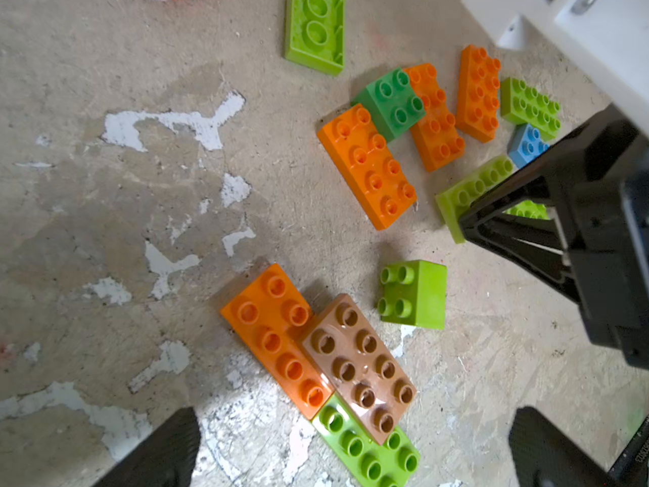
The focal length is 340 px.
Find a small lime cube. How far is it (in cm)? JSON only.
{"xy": [415, 295], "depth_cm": 17.2}
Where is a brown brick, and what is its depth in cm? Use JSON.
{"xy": [359, 368], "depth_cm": 16.3}
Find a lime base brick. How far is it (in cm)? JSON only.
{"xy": [374, 462], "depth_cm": 16.7}
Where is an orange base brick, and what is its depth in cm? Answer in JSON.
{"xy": [269, 328], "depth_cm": 15.2}
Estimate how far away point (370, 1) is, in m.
0.225
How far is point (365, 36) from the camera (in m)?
0.219
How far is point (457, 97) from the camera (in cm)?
25.6
